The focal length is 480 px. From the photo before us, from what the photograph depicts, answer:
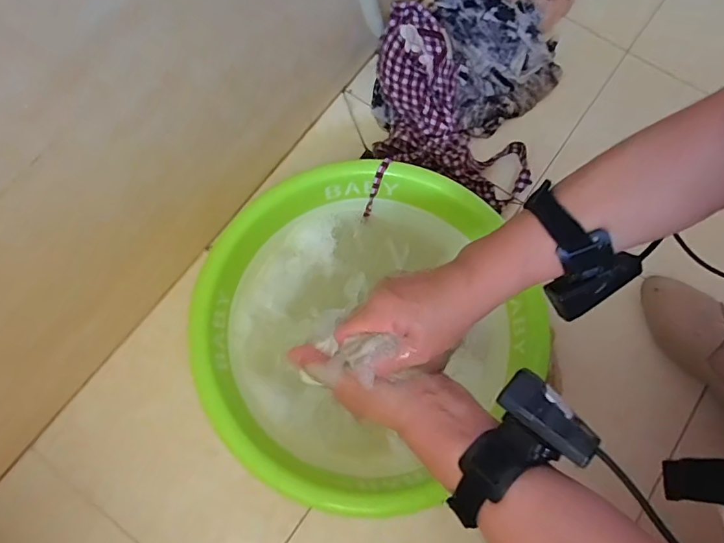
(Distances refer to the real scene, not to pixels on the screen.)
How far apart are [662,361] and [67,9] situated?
2.179ft

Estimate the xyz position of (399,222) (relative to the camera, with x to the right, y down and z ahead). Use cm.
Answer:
(4.7, -6.1, 59.8)

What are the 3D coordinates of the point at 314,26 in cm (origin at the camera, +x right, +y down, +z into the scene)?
(-5.5, -28.4, 55.7)

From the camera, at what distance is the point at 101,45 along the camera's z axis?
326 millimetres

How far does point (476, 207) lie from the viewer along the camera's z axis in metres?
0.521

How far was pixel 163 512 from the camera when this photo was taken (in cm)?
53.7

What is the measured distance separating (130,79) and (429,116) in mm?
362

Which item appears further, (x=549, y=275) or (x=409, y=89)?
(x=409, y=89)

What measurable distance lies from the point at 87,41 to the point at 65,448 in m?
0.456

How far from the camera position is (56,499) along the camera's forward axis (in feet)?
1.774

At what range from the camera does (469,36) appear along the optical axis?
65.3 centimetres

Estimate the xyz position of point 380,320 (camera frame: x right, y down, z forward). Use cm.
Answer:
(1.4, 3.7, 36.6)

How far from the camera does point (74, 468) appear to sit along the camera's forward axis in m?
0.549

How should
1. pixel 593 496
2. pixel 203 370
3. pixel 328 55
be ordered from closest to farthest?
pixel 593 496 → pixel 203 370 → pixel 328 55

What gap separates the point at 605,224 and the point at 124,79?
1.187 ft

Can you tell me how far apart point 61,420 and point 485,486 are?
0.497 meters

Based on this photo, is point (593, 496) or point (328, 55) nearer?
point (593, 496)

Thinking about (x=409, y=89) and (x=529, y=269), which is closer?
(x=529, y=269)

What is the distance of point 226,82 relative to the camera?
467 mm

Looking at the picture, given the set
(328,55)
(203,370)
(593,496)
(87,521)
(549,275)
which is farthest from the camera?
(328,55)

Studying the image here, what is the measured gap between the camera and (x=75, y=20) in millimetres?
305

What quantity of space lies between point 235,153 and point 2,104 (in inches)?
11.09

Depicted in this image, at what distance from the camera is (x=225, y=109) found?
0.500m
